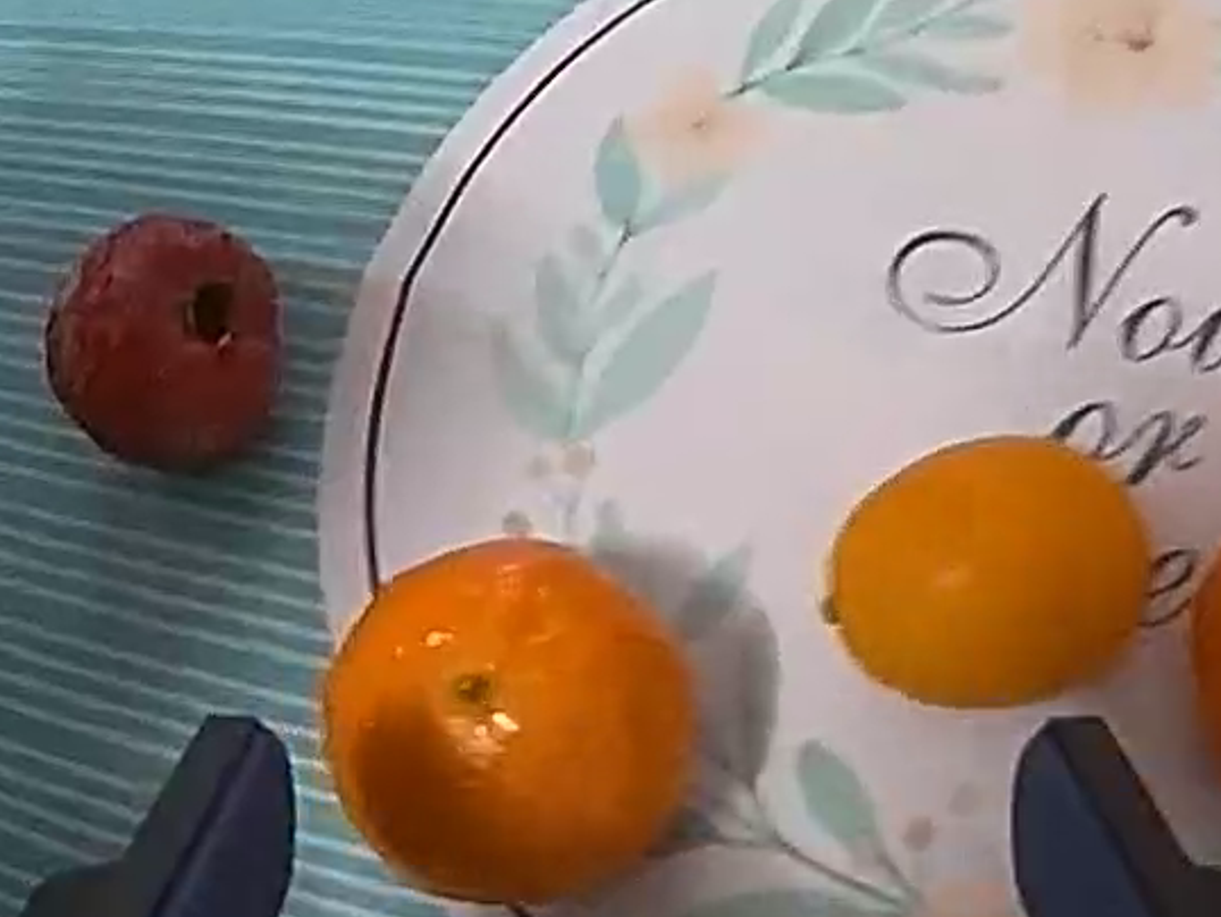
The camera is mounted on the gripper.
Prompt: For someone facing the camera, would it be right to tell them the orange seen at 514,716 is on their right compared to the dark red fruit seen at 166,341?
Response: no

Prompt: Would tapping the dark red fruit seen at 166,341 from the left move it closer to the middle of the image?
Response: yes

